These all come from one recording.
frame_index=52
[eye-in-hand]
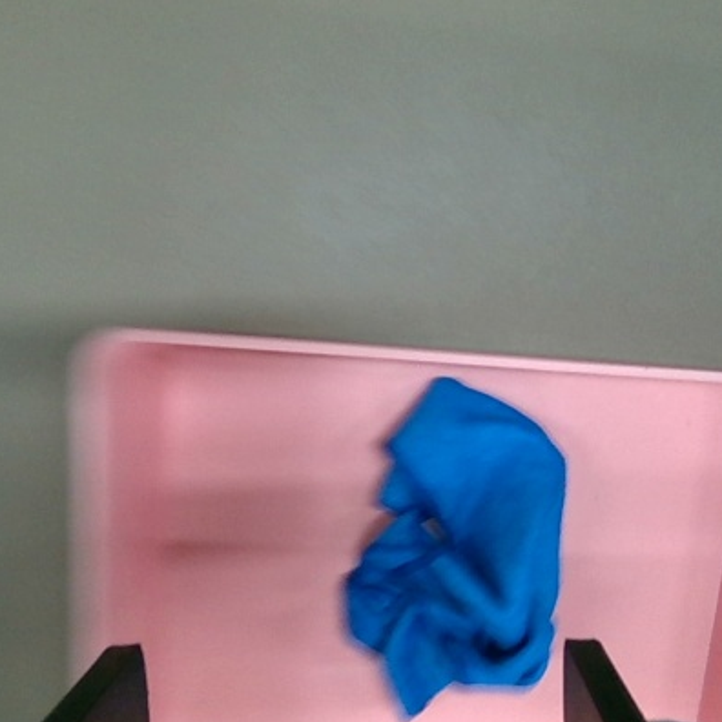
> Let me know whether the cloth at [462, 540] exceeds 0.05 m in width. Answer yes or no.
Yes
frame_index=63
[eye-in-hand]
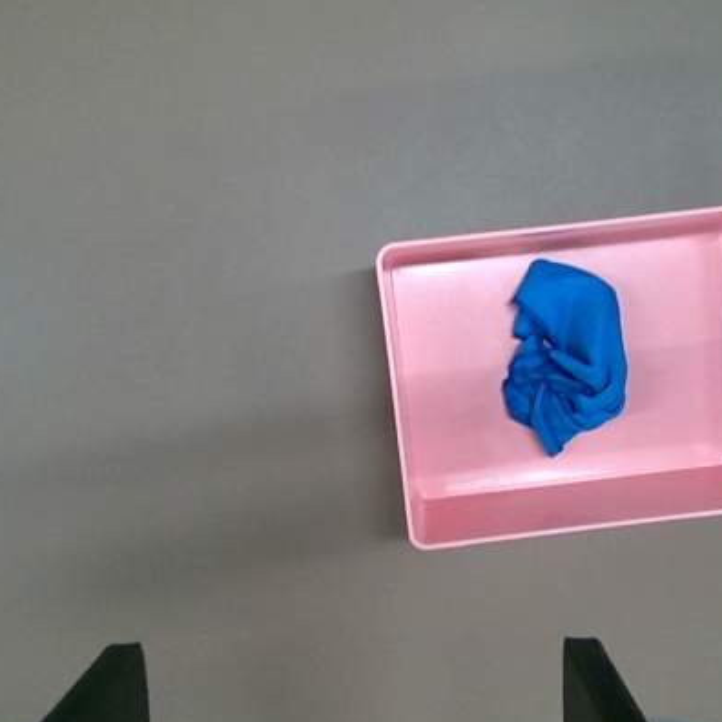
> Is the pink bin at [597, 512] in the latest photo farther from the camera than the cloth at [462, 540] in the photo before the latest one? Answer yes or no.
Yes
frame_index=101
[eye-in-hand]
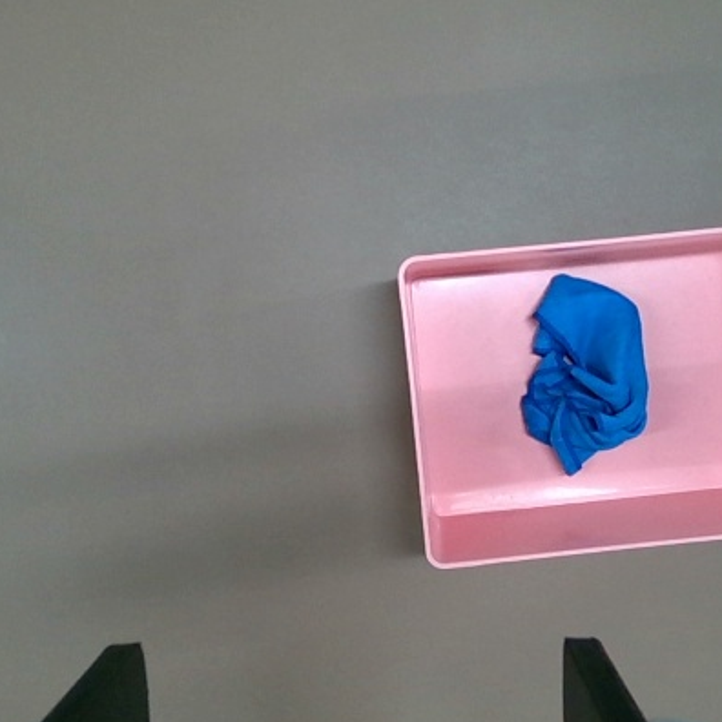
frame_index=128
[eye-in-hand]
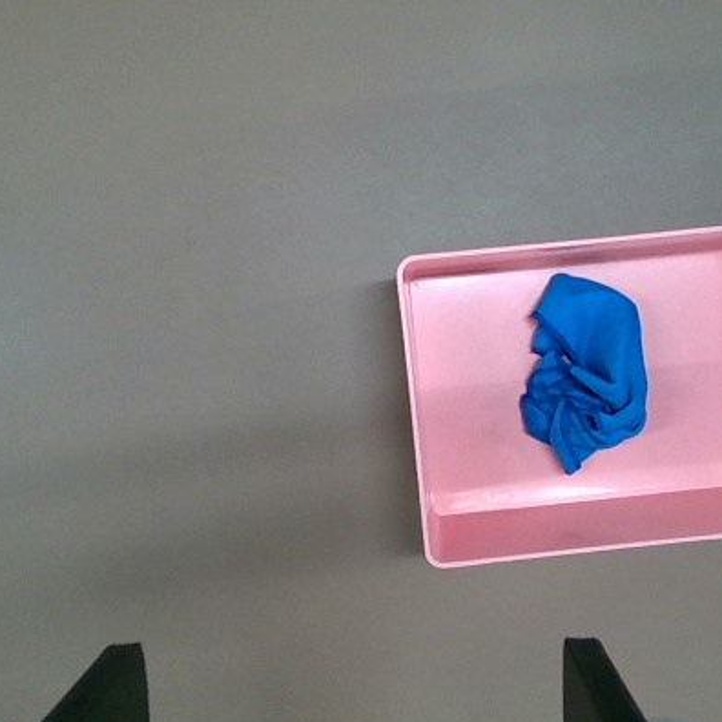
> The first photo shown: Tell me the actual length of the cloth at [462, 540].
0.150 m
